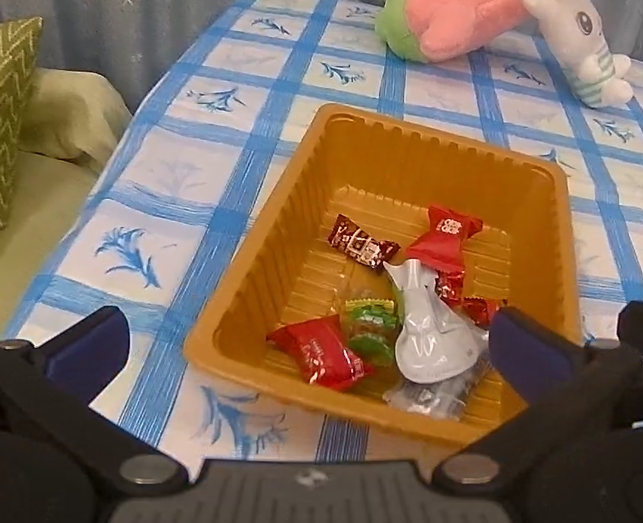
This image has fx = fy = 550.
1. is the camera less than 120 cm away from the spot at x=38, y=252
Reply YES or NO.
YES
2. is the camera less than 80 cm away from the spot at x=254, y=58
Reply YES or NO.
YES
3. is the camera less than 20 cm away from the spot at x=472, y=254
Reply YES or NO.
NO
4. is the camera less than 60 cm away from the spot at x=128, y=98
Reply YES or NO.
NO
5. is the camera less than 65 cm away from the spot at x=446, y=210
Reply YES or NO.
YES
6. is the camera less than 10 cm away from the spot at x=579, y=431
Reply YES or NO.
YES
